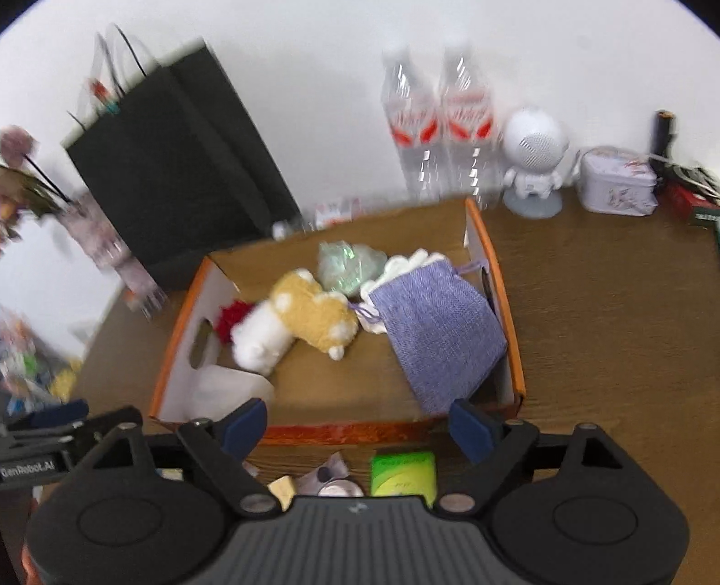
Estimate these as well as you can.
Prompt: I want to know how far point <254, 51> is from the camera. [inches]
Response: About 13.1 inches.

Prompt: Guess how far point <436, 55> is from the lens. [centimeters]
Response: Roughly 31.9 centimeters from the viewpoint.

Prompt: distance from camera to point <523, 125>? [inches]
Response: Around 12.5 inches.

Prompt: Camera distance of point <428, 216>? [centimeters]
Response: Its depth is about 35.1 centimeters.

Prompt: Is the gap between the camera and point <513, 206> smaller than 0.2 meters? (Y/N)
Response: N

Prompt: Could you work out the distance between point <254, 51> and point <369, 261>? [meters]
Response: ~0.310 meters

